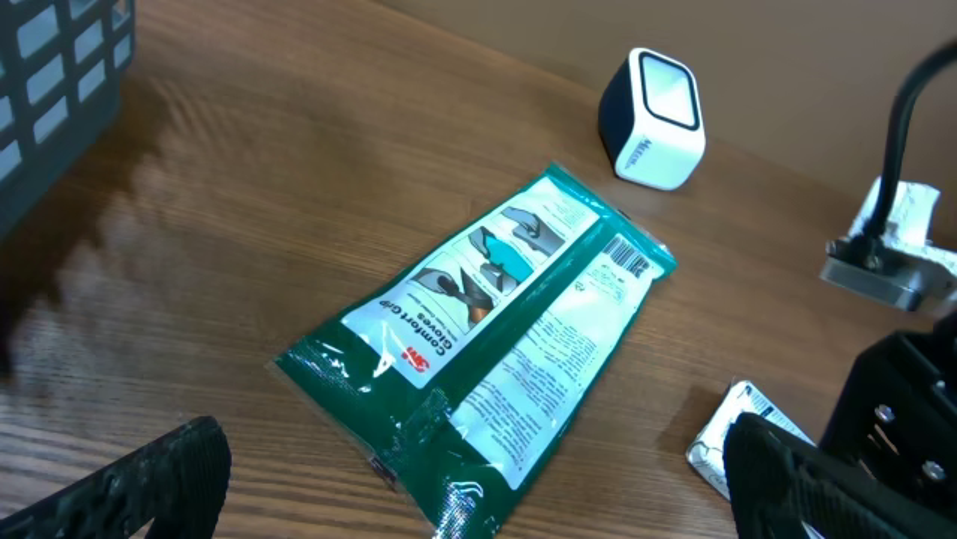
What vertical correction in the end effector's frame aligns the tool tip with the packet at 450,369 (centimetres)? Down: 9.4 centimetres.
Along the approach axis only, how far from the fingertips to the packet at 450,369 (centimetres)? 14.6 centimetres.
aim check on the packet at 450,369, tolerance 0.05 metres No.
